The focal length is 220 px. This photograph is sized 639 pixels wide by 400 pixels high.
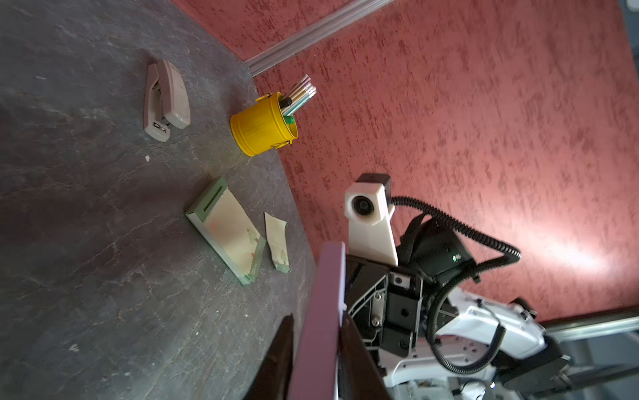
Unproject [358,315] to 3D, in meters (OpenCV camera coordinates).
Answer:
(0.035, 0.091, 0.187)

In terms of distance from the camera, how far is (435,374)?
403mm

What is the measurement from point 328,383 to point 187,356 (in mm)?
254

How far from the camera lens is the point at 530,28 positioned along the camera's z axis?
59.4cm

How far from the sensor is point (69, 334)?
16.5cm

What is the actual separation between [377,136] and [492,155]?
0.331 meters

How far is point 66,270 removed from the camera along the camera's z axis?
0.174 m

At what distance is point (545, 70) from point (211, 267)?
2.976 feet

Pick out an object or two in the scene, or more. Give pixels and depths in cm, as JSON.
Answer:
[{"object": "loose page", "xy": [276, 242], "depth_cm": 51.2}]

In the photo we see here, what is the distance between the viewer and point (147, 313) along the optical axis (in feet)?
0.717

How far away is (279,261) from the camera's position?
1.638 feet

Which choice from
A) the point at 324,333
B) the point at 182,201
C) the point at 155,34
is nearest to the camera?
the point at 324,333

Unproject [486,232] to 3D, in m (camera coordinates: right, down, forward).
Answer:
(0.511, 0.096, 0.678)

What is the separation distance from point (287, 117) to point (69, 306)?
0.402m

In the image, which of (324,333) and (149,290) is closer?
(324,333)

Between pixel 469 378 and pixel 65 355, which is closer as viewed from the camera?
pixel 65 355

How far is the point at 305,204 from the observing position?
2.545 ft

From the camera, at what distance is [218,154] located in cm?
40.7
